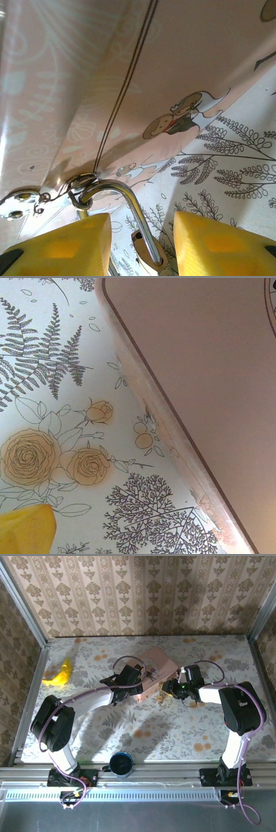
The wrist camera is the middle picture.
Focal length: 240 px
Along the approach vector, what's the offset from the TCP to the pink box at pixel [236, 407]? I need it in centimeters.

2.3 cm

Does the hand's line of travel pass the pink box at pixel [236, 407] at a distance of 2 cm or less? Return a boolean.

False

